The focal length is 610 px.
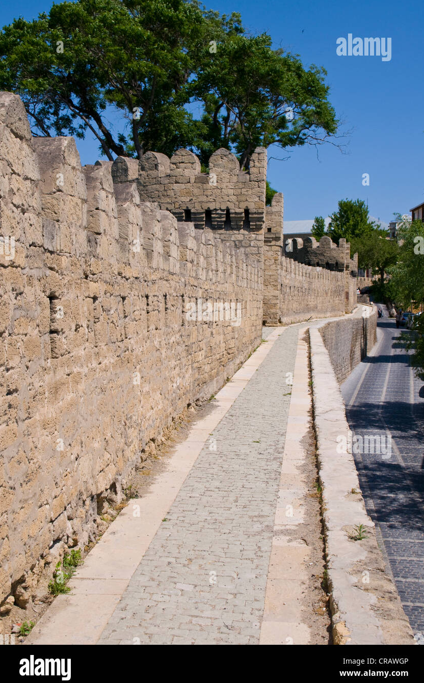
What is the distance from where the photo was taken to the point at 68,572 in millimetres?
3427

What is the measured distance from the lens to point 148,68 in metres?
24.1

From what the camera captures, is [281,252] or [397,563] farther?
[281,252]

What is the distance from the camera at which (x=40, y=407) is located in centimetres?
315

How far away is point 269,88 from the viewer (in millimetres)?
27942

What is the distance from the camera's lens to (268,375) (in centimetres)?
1070

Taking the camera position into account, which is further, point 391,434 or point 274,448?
point 391,434

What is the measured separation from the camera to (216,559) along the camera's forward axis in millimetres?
3648

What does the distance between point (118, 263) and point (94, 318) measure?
0.72 meters

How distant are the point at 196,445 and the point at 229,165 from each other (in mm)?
11394

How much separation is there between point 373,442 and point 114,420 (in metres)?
13.0

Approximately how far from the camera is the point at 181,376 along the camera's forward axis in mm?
7032

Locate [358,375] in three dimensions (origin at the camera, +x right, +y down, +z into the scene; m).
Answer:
(6.86, 1.59, 28.46)

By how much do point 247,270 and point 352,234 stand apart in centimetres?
5647

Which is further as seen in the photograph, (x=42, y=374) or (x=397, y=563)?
(x=397, y=563)

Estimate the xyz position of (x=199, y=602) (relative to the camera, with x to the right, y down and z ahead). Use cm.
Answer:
(-7, 135, 316)

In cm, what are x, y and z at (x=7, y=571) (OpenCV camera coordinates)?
(-93, 104, 277)

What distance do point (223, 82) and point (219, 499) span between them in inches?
1017

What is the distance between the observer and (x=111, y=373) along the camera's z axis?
14.5ft

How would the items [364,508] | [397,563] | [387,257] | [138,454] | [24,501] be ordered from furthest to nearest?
[387,257], [397,563], [138,454], [364,508], [24,501]

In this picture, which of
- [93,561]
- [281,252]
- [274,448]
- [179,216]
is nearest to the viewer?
[93,561]

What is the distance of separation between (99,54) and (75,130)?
13.1ft

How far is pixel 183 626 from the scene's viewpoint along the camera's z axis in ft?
9.64
